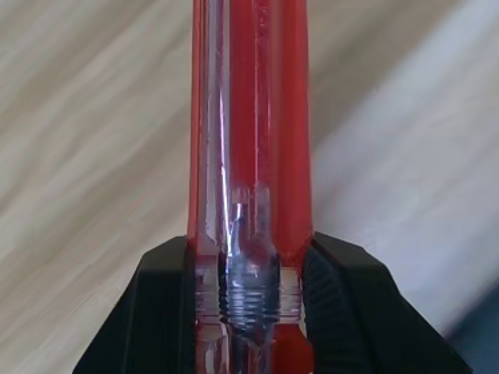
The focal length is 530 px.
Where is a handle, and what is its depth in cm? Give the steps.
Pixel: (250, 108)
Opposite edges: (191, 156), (308, 156)
Span in pixels = 308 - 191 = 117 px
Physical span ≈ 2.3 cm
Distance from the camera = focal length × physical span / span in pixels = 530 × 2.3 / 117 = 10.4 cm
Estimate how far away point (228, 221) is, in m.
0.098
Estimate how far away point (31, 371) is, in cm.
16.1
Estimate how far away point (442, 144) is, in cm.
13.8
